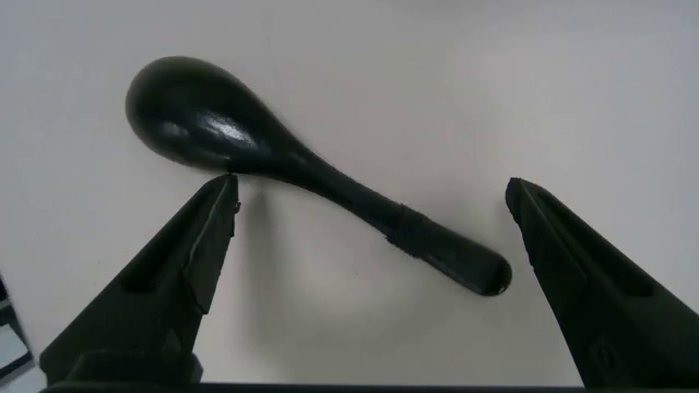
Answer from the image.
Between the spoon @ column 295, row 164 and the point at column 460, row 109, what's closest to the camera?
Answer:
The spoon @ column 295, row 164.
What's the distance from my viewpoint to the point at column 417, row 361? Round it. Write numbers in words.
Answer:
Fourteen centimetres.
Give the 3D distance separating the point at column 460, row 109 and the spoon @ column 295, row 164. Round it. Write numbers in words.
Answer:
Eight centimetres.
